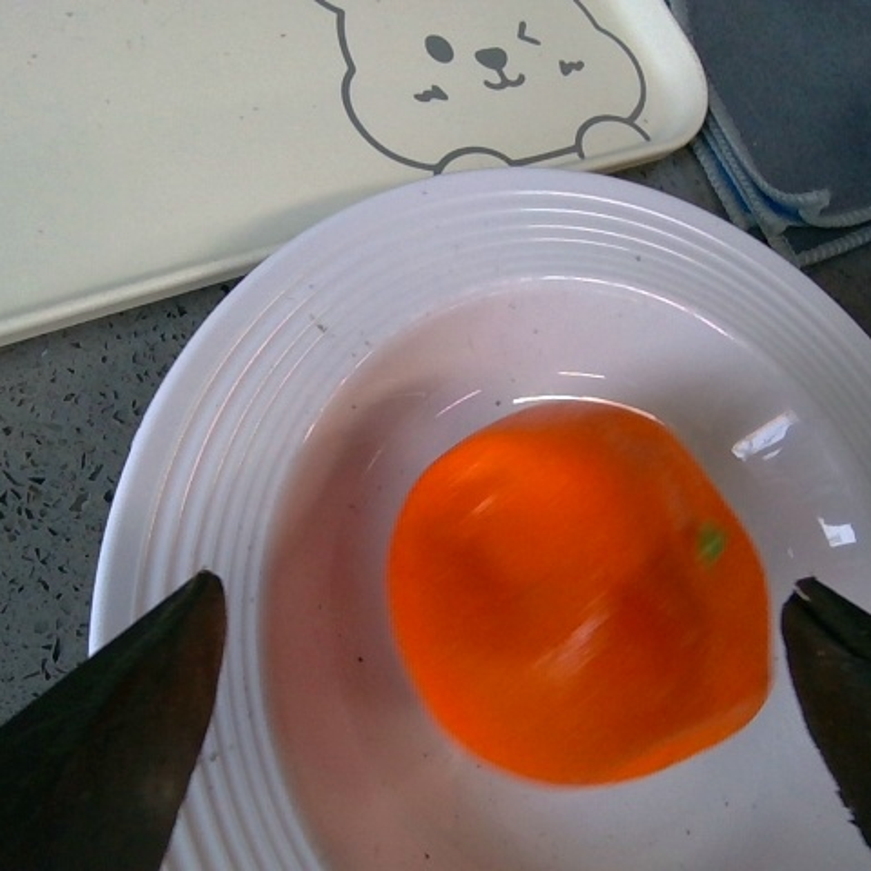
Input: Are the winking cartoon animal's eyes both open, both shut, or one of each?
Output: One open, one shut
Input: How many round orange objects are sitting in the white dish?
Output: There is one round orange object in the white dish.
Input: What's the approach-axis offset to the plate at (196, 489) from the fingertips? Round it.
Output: The plate at (196, 489): 4 centimeters.
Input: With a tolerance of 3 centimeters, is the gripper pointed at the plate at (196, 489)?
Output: No.
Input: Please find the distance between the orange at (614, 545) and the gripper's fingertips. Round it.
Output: 3 centimeters away.
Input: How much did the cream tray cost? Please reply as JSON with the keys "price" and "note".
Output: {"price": null, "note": "The photo doesn't show what the tray cost."}
